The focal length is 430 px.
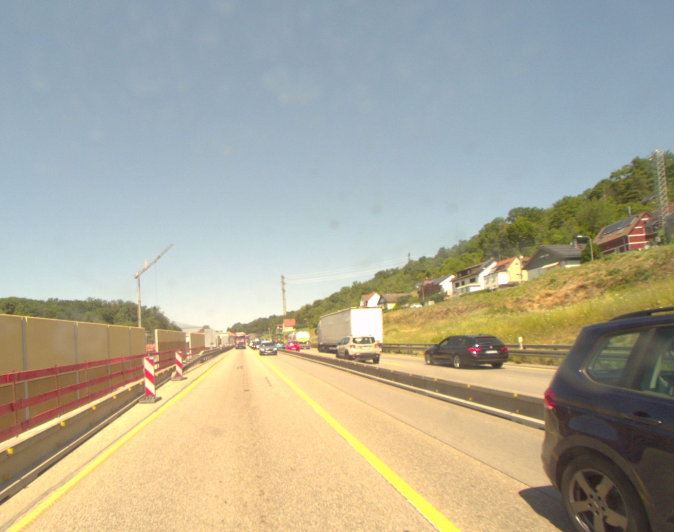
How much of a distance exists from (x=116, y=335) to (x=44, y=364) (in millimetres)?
10154

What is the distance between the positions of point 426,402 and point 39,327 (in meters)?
14.6

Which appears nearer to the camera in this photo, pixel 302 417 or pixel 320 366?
pixel 302 417

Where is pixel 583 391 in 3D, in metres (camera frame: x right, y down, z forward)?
(1.97, 1.06, 3.94)

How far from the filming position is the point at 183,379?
16458 millimetres

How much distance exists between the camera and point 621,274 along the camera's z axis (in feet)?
169

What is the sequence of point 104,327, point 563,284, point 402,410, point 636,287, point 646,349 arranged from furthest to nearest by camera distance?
point 563,284 > point 636,287 > point 104,327 > point 402,410 > point 646,349

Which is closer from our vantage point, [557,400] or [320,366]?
[557,400]

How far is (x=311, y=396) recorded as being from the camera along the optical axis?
39.2 feet

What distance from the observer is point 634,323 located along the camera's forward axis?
23528 millimetres

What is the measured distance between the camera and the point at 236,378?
18.0 metres

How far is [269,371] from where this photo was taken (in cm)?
2140

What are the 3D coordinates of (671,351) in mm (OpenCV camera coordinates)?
(1897, 537, 2958)

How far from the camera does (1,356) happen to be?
12.1 m

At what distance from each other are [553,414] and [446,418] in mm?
5539

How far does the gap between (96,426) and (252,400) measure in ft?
16.2

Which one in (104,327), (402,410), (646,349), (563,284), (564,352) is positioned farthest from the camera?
(563,284)

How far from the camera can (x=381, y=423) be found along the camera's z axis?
8080 mm

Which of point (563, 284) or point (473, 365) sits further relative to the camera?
point (563, 284)

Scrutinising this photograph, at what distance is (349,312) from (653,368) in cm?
3374

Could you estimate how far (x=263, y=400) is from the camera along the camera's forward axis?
1123 cm

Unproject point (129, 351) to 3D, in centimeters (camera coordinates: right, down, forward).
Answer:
(-1449, 574, 2730)

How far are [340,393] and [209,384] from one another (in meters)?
5.62
